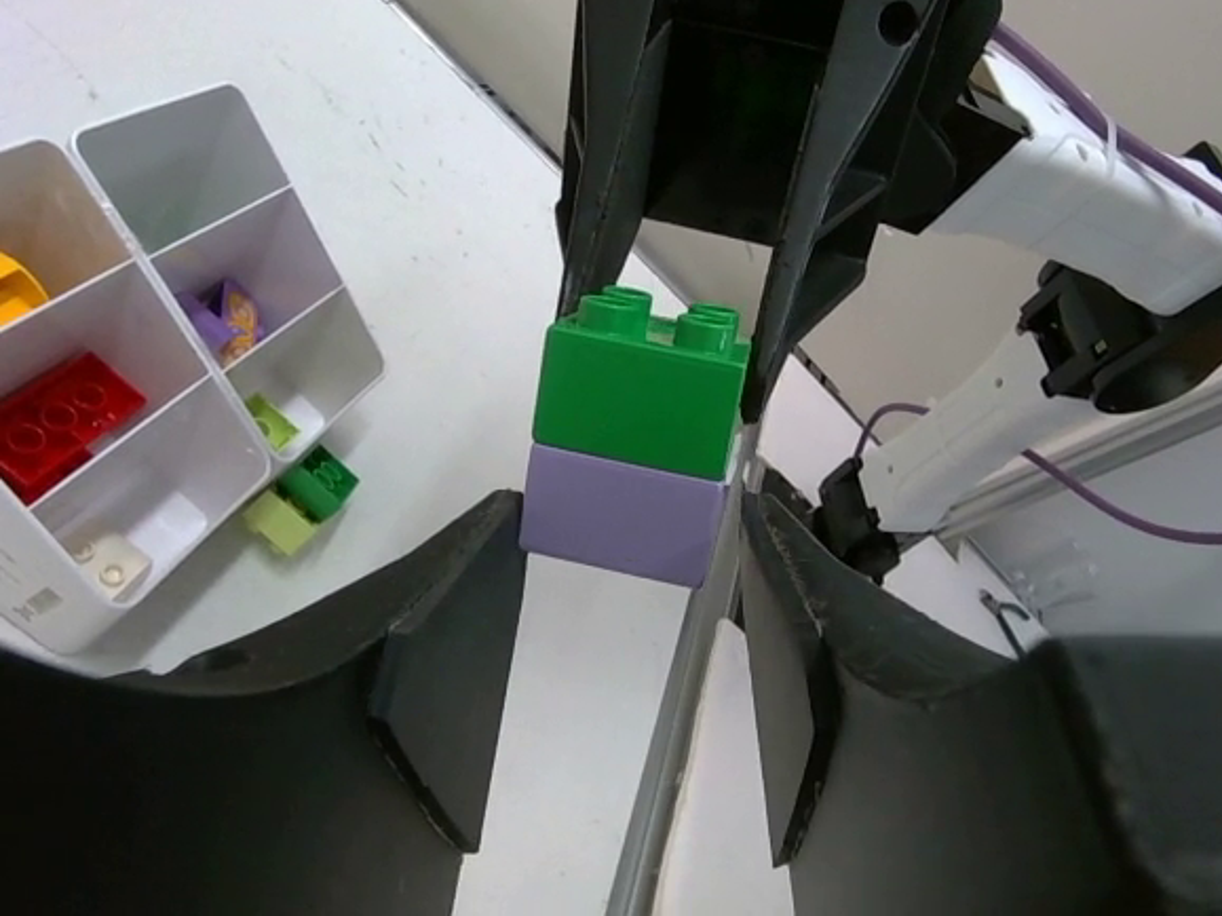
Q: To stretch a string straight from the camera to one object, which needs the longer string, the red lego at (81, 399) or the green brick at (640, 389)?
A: the red lego
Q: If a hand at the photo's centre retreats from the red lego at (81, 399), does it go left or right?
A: right
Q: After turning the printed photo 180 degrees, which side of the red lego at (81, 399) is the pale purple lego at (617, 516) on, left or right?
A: left
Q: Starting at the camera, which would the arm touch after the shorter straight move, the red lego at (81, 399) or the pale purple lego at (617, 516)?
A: the pale purple lego
